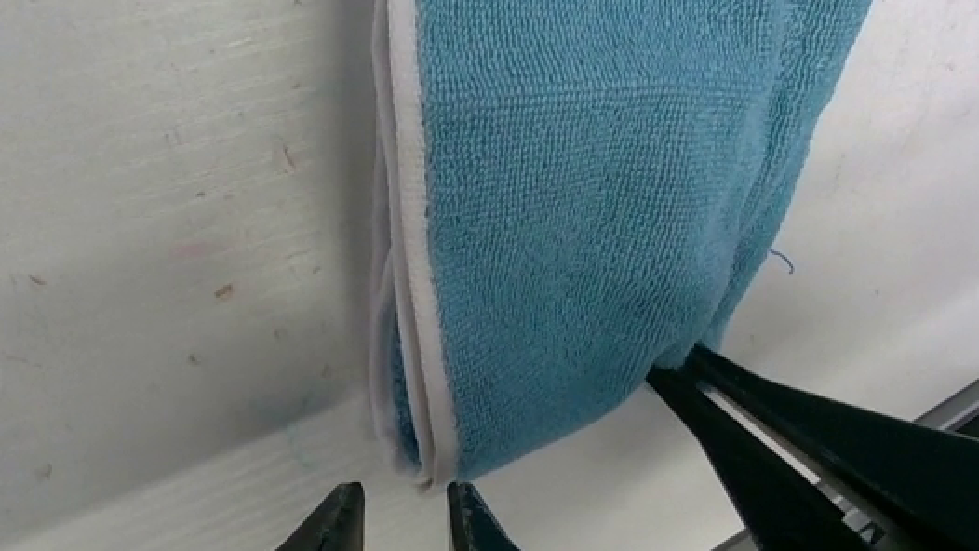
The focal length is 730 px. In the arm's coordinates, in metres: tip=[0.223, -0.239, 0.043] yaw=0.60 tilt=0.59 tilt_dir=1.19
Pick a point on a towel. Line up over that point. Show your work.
Towel: pixel (607, 86)
Spot straight below the gripper: (343, 410)
Error right in the image ≈ 0.052 m
Error up in the image ≈ 0.074 m
Image right, in the arm's axes = (cos(yaw), sin(yaw)) = (cos(0.60), sin(0.60)) = (0.825, 0.565)
Image up, in the arm's axes = (-sin(yaw), cos(yaw)) = (-0.565, 0.825)
Move = error right · image right + error up · image up = 0.052 · (0.825, 0.565) + 0.074 · (-0.565, 0.825) = (0.001, 0.090) m
Goal = tip + move = (0.223, -0.239) + (0.001, 0.090) = (0.224, -0.149) m
Distance to move = √(0.001² + 0.090²) = 0.090 m
Lined up already (within 0.02 m)? 0.090 ≥ 0.02, so no
